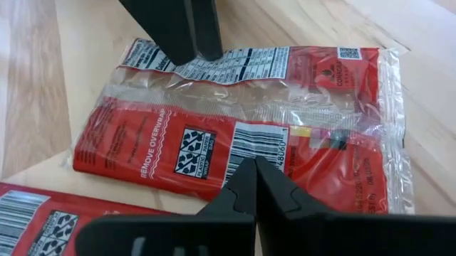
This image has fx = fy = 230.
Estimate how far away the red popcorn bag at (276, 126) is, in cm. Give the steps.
Real size: about 16.1 cm
Edges: (88, 119), (403, 132)
Size in the image = sqrt((403 - 88)^2 + (132 - 119)^2) = 315 px
Depth = focal length * real size / size in the image = 230 * 16.1 / 315 = 11.8 cm
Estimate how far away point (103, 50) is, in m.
0.158
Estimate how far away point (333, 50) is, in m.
0.132
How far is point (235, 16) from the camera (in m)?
0.156
